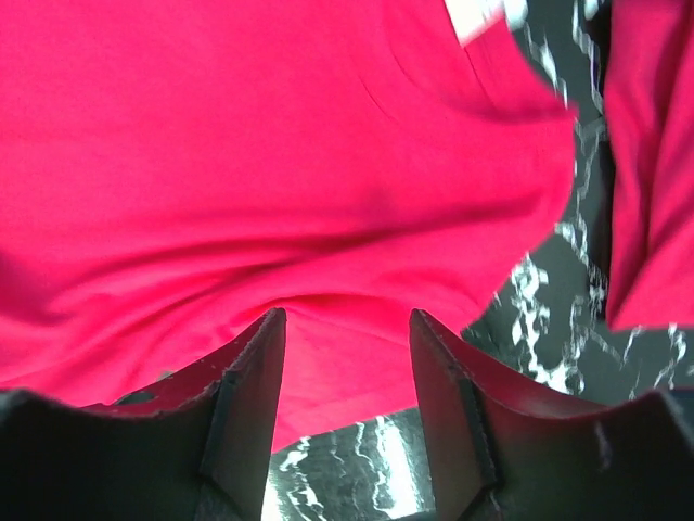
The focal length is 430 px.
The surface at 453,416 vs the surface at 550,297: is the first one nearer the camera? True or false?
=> True.
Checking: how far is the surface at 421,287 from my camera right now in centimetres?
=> About 27 centimetres.
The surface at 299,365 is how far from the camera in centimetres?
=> About 28 centimetres.
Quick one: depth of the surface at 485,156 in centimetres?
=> About 25 centimetres.
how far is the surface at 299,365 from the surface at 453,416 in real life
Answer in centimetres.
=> About 21 centimetres.
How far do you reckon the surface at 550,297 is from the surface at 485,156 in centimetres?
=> About 11 centimetres.
